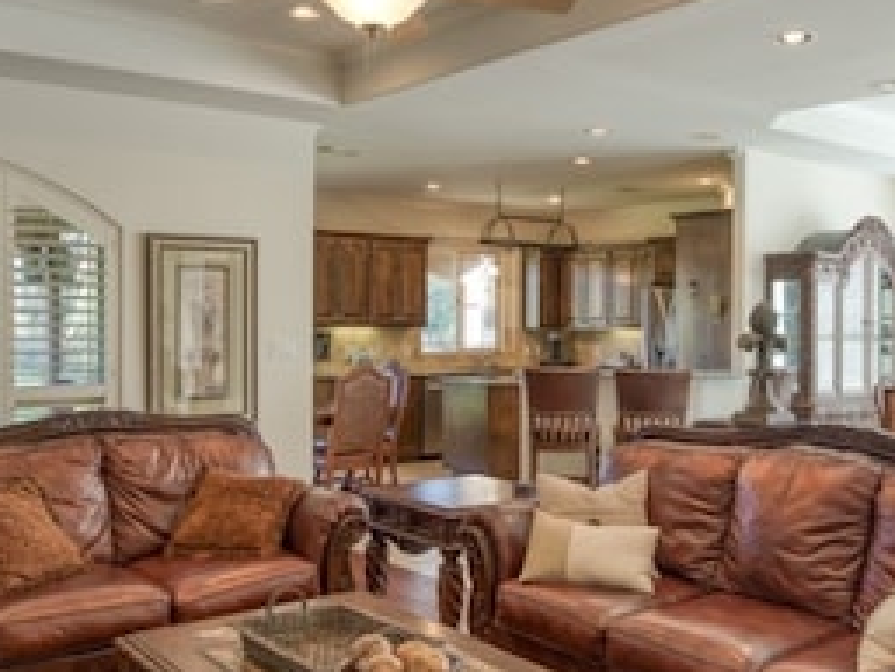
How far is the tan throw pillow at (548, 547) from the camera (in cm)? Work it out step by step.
Opposite edges: (554, 514), (539, 583)
True size ≈ 25.8 cm
Apparent size = √((554 - 539)² + (583 - 514)²) = 71 px
Focal length ≈ 1010 px
Depth = focal length × true size / apparent size = 1010 × 25.8 / 71 = 367.0 cm
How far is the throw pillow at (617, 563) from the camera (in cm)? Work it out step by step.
Opposite edges: (565, 559), (655, 559)
True size ≈ 31.7 cm
Apparent size = 655 - 565 = 90 px
Depth = focal length × true size / apparent size = 1010 × 31.7 / 90 = 355.7 cm
